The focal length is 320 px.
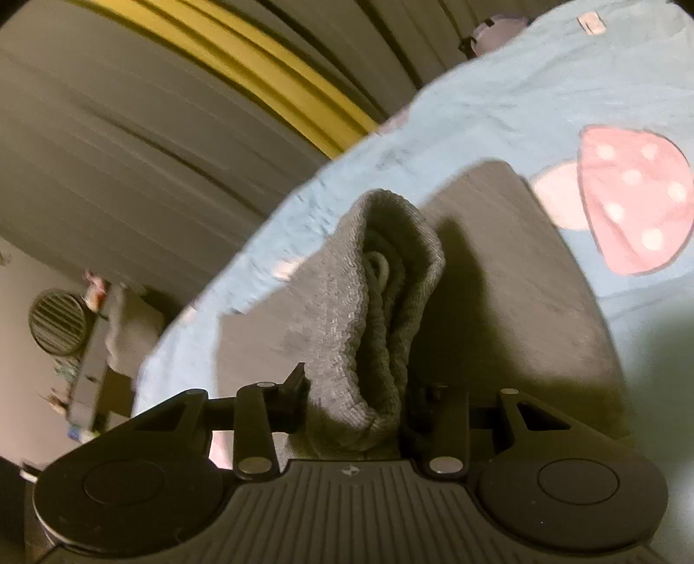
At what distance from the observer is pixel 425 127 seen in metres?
0.358

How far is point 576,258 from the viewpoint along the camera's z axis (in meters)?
0.166

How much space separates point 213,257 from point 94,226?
71.4cm

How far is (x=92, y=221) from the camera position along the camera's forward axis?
123.0cm

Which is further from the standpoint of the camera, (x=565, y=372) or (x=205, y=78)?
(x=205, y=78)

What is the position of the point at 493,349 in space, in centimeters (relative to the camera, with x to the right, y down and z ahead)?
(8.0, 3.3, 16.6)

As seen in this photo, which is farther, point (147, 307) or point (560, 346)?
point (147, 307)

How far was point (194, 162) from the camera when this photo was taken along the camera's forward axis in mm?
1111

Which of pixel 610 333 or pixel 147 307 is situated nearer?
pixel 610 333

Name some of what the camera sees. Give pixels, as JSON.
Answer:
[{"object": "folded grey knit pants", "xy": [382, 304]}]

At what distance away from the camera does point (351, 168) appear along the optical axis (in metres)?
0.448

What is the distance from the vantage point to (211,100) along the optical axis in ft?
2.974

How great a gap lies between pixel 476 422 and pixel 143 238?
172.5cm

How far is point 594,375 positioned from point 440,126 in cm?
31.9

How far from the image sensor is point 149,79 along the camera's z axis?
0.780m

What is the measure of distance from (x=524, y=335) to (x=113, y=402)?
195.8 centimetres

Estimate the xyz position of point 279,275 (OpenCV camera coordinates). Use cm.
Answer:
(-9.8, -2.1, 43.9)

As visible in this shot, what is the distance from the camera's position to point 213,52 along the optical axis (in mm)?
757
